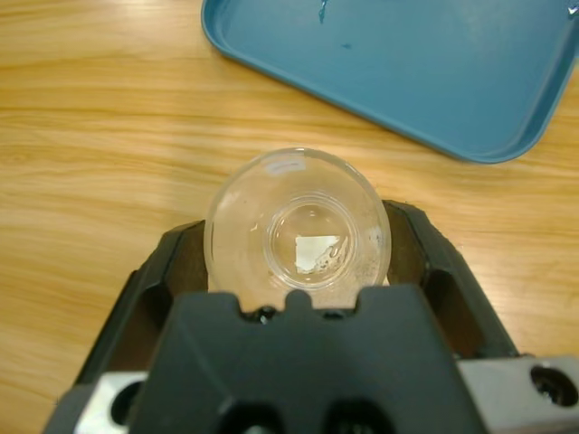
Q1. Looking at this photo, what's the depth of pixel (x=37, y=239) (millimeters)?
A1. ~213mm

Q2. More than 100mm between the camera and pixel (x=167, y=139)? (yes/no)
A2. Yes

Q3. Taking 80mm as the threshold, is pixel (x=371, y=135) beyond it from the camera? (yes/no)
A3. Yes

Q4. So how far away from us is pixel (x=564, y=212) in this picture (millimeters)?
A4. ~164mm

Q5. Given pixel (x=485, y=369) and pixel (x=363, y=52), return the one closer to the camera.
A5. Pixel (x=485, y=369)

Q6. Estimate the camera's range to pixel (x=430, y=137). (Unit: millimeters)
A6. ~167mm

